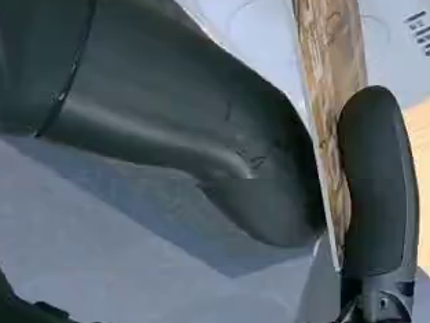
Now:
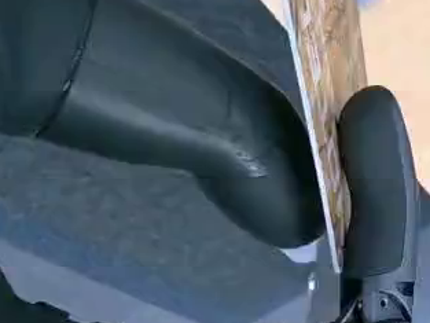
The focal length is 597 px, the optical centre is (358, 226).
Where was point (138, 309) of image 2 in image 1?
[149, 240]
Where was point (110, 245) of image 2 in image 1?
[131, 178]
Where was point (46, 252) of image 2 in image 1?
[70, 173]
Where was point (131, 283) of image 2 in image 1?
[146, 216]
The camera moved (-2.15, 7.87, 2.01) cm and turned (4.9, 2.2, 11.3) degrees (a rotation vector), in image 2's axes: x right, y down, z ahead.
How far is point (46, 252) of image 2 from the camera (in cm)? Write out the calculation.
In image 1: (70, 173)
Lens distortion: small
With the camera's turn undone = (70, 173) rotated by (-4.9, -2.2, -11.3) degrees = (41, 284)
Parallax in y = 284 − 252 = 32 px
Pixels from centre = 284 − 226 = 58 px
Depth = (focal length × move down − pixels from centre × move ahead) / parallax = (597 × 7.87 − 58 × 2.01) / 32 = (4698.39 − 116.58) / 32 = 4581.81 / 32 = 143.2 cm
